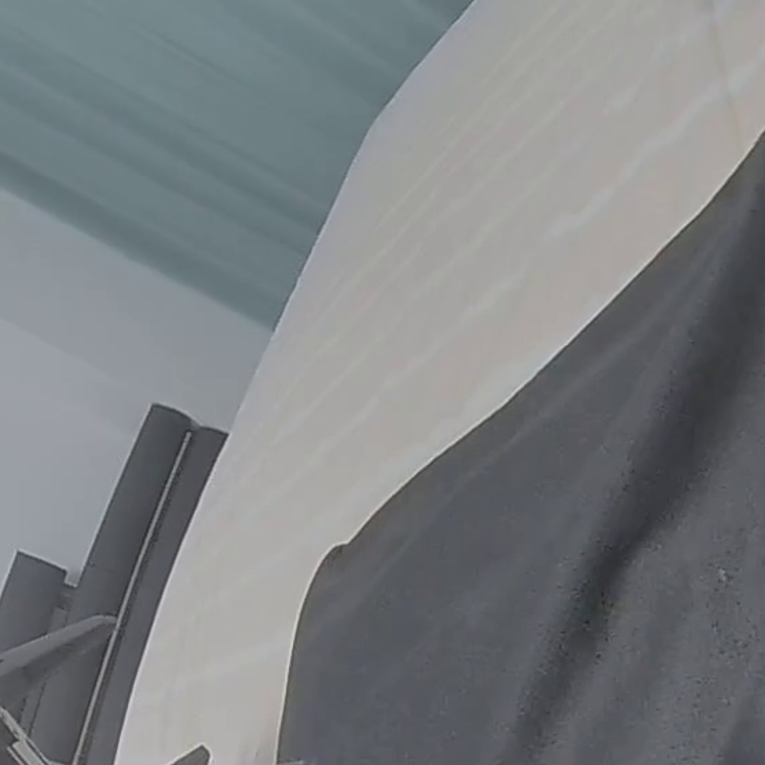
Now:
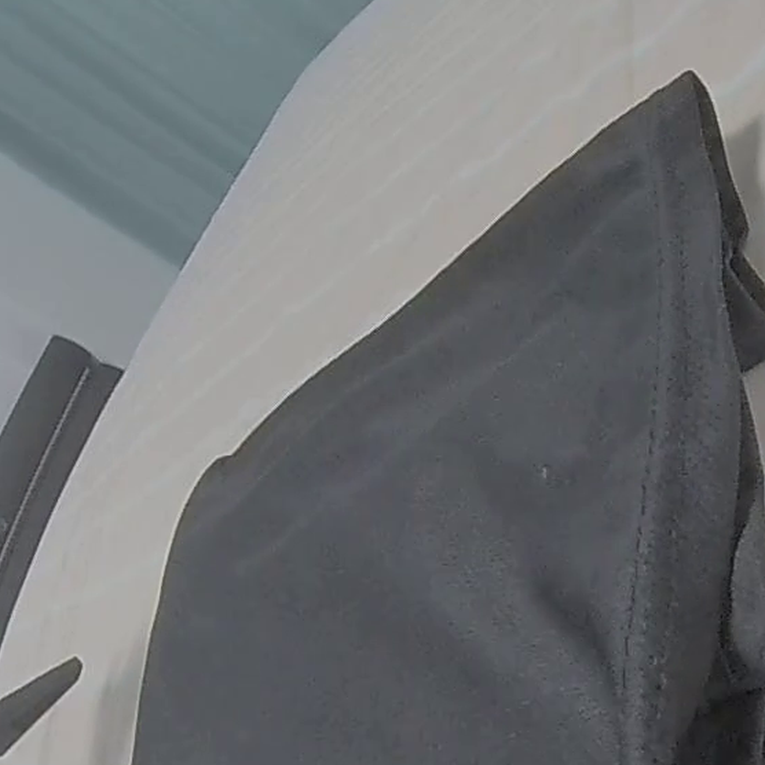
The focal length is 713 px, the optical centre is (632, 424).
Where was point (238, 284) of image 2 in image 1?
[332, 352]
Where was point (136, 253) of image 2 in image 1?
[228, 319]
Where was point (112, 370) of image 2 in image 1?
[214, 434]
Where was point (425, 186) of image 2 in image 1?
[520, 245]
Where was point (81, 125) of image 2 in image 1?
[160, 200]
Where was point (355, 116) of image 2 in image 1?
[432, 171]
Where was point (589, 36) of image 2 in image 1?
[676, 71]
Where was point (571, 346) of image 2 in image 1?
[731, 444]
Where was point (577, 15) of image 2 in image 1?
[657, 49]
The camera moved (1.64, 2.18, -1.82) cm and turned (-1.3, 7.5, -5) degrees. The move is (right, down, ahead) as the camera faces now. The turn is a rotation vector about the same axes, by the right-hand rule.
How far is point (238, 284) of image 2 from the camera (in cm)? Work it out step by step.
In image 1: (332, 352)
Lens distortion: too large to triangulate
Depth by eye ≈ 60.9 cm
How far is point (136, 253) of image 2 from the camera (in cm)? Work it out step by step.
In image 1: (228, 319)
Lens distortion: too large to triangulate
Depth by eye ≈ 219.7 cm
